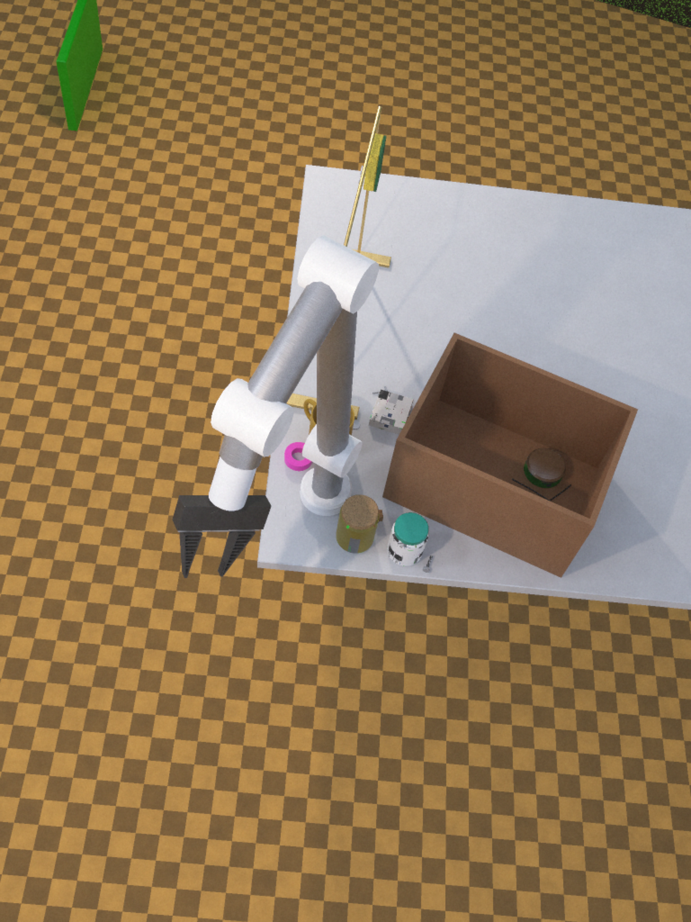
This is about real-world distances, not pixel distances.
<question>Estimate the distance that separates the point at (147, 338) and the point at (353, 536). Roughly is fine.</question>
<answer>5ft</answer>
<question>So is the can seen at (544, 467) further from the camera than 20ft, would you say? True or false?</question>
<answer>false</answer>
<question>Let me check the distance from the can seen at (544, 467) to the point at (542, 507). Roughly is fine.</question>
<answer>1ft</answer>
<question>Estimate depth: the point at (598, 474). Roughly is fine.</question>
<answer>7ft</answer>
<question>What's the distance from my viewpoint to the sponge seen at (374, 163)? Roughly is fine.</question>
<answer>7ft</answer>
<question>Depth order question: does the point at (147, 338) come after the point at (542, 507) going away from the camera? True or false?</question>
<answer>true</answer>
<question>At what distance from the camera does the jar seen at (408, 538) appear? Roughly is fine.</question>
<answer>6ft</answer>
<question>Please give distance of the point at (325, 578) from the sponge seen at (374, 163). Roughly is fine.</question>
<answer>4ft</answer>
